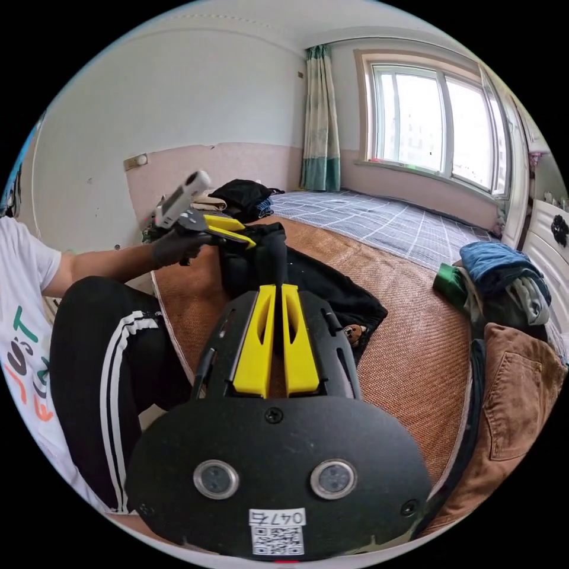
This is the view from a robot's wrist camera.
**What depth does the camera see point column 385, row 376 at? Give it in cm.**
22.0 centimeters

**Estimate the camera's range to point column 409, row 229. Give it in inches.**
31.4 inches

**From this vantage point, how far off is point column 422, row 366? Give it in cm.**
21.8 centimeters

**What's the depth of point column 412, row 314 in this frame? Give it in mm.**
318 millimeters

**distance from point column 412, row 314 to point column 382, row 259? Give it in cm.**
26.1 centimeters

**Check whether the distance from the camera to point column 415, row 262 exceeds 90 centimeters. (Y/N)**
N

